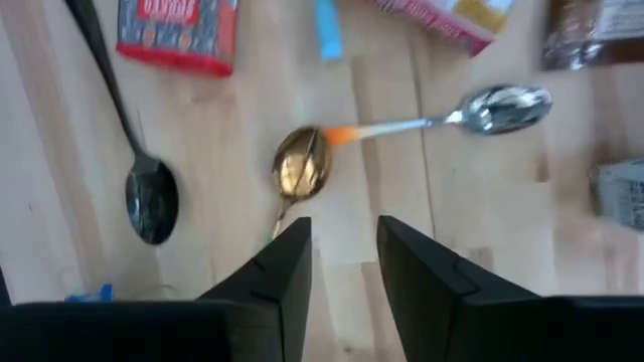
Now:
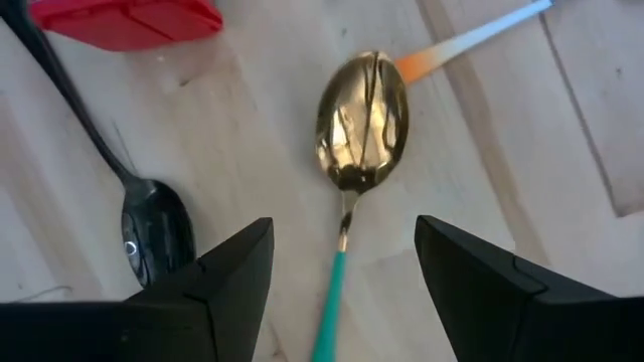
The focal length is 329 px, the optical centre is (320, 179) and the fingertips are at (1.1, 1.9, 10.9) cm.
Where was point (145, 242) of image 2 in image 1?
[145, 202]
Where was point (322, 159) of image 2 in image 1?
[274, 178]
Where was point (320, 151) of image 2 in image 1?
[273, 174]
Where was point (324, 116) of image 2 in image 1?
[278, 158]
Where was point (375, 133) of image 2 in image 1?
[306, 176]
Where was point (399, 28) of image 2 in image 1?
[341, 110]
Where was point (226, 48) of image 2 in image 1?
[230, 88]
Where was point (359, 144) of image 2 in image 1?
[296, 178]
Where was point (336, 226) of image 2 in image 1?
[273, 217]
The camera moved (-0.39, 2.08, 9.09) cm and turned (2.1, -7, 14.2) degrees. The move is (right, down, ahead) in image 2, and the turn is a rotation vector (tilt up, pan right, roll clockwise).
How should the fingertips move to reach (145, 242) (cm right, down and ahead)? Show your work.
Match in image 1: (145, 202)
Lens distortion: small
With the camera's turn undone = (145, 202) rotated by (-2.1, 7, -14.2) degrees = (204, 248)
Parallax in x = 204 − 145 = 59 px
Pixels from centre = 204 − 320 = -116 px
Depth = (focal length × move right − pixels from centre × move ahead) / parallax = (329 × (-0.39) − (-116) × 9.09) / 59 = (-128.31 − (-1054.44)) / 59 = 926.13 / 59 = 15.7 cm
Right of the camera = (x − centre x) × depth / focal length = (145 − 320) × 15.7 / 329 = -8.4 cm
Down from the camera = (y − centre y) × depth / focal length = (242 − 179) × 15.7 / 329 = 3.0 cm
From the fingertips = (right, down, depth) − fingertips = (-8.4, 3.0, 15.7) − (1.1, 1.9, 10.9) = (-9.5, 1.1, 4.8) cm
Between the fingers? no
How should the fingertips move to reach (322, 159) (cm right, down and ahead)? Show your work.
Match in image 1: (274, 178)
Lens distortion: small
With the camera's turn undone = (274, 178) rotated by (-2.1, 7, -14.2) degrees = (317, 196)
Parallax in y = 196 − 159 = 37 px
Pixels from centre = 196 − 179 = 17 px
Depth = (focal length × move down − pixels from centre × move ahead) / parallax = (329 × 2.08 − 17 × 9.09) / 37 = (684.32 − 154.53) / 37 = 529.79 / 37 = 14.3 cm
Right of the camera = (x − centre x) × depth / focal length = (322 − 320) × 14.3 / 329 = 0.1 cm
Down from the camera = (y − centre y) × depth / focal length = (159 − 179) × 14.3 / 329 = -0.9 cm
From the fingertips = (right, down, depth) − fingertips = (0.1, -0.9, 14.3) − (1.1, 1.9, 10.9) = (-1.0, -2.8, 3.4) cm
Between the fingers? no
